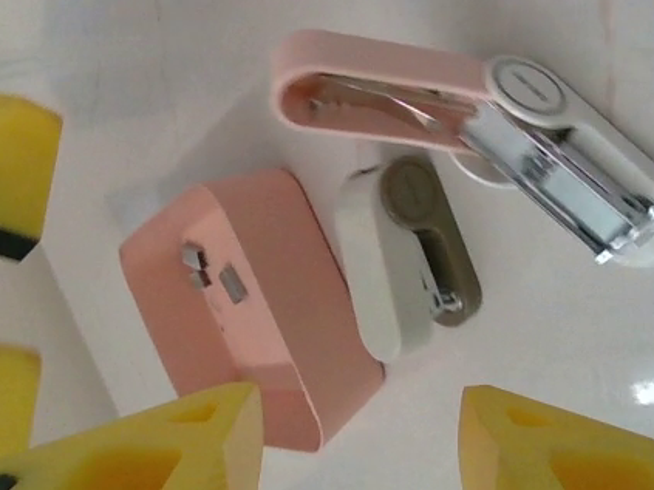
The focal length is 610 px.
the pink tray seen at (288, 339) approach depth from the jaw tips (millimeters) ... 126
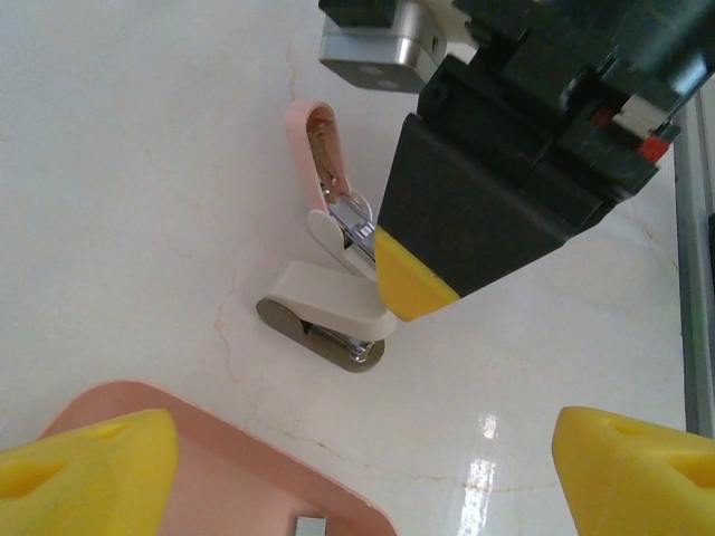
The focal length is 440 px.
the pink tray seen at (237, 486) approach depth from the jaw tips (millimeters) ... 56
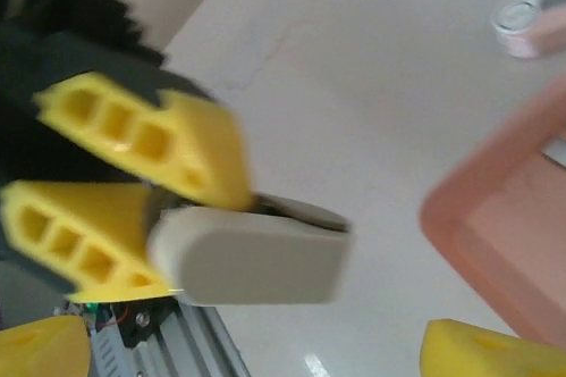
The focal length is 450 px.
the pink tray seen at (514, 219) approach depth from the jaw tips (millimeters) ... 156
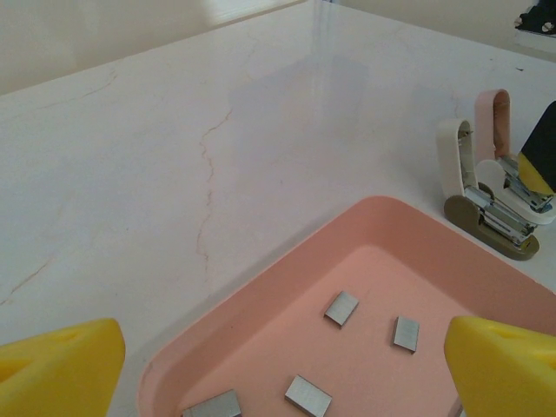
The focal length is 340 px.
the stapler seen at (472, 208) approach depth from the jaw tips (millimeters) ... 152
